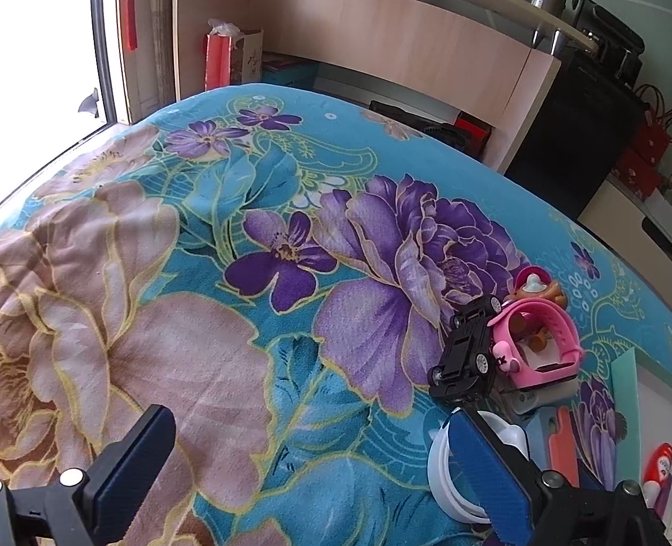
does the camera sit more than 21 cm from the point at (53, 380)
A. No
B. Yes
A
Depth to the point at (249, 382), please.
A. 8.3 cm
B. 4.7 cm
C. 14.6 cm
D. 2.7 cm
C
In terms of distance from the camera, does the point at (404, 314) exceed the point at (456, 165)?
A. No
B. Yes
A
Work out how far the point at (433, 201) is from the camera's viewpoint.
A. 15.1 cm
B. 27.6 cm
B
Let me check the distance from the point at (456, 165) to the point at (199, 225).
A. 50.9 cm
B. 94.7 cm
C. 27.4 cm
C
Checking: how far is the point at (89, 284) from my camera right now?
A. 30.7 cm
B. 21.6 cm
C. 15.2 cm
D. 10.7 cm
C
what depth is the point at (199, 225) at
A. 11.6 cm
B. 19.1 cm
B
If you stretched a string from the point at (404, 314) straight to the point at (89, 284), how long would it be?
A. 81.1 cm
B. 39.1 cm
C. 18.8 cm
C
